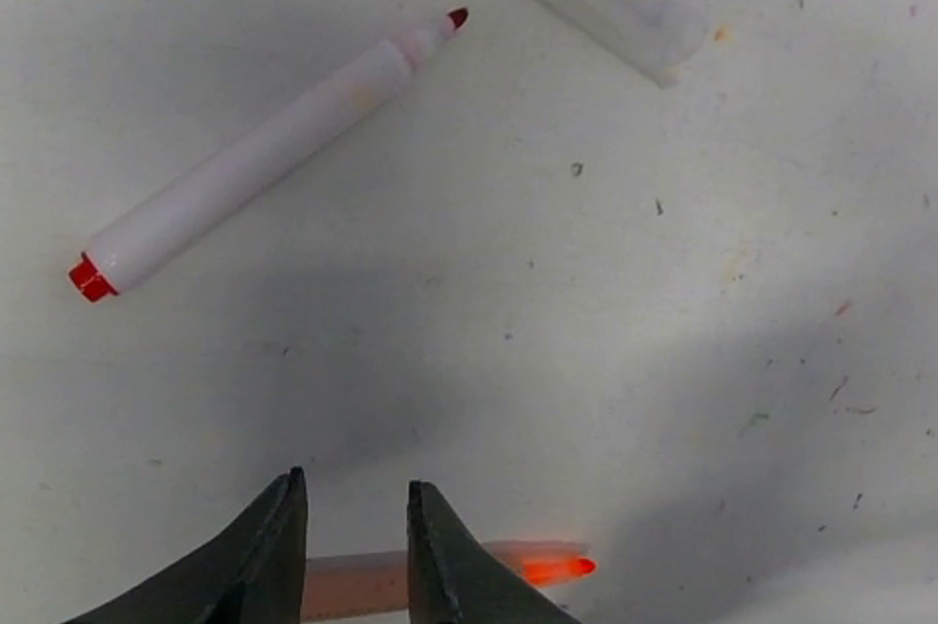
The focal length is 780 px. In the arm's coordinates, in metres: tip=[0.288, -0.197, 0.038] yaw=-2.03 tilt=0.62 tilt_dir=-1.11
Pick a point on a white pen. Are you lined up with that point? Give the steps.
White pen: at (135, 245)
Where the gripper would land if lowered vertically: (312, 435)
Offset right in the image ≈ -0.033 m
Offset up in the image ≈ 0.047 m
Image right, in the arm's axes = (cos(yaw), sin(yaw)) = (cos(-2.03), sin(-2.03)) = (-0.443, -0.896)
Image up, in the arm's axes = (-sin(yaw), cos(yaw)) = (0.896, -0.443)
Move = offset right × image right + offset up × image up = -0.033 × (-0.443, -0.896) + 0.047 × (0.896, -0.443) = (0.057, 0.009) m
Goal = tip + move = (0.288, -0.197) + (0.057, 0.009) = (0.345, -0.188) m
Length of the move = √(0.057² + 0.009²) = 0.058 m
Lined up (within 0.02 m)? 0.058 ≥ 0.02, so no
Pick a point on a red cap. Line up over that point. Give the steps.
Red cap: at (85, 275)
Where the gripper would land if lowered vertically: (312, 435)
Offset right in the image ≈ -0.042 m
Offset up in the image ≈ 0.043 m
Image right, in the arm's axes = (cos(yaw), sin(yaw)) = (cos(-2.03), sin(-2.03)) = (-0.443, -0.896)
Image up, in the arm's axes = (-sin(yaw), cos(yaw)) = (0.896, -0.443)
Move = offset right × image right + offset up × image up = -0.042 × (-0.443, -0.896) + 0.043 × (0.896, -0.443) = (0.057, 0.019) m
Goal = tip + move = (0.288, -0.197) + (0.057, 0.019) = (0.345, -0.178) m
Length of the move = √(0.057² + 0.019²) = 0.060 m
Already lined up (within 0.02 m)? 0.060 ≥ 0.02, so no
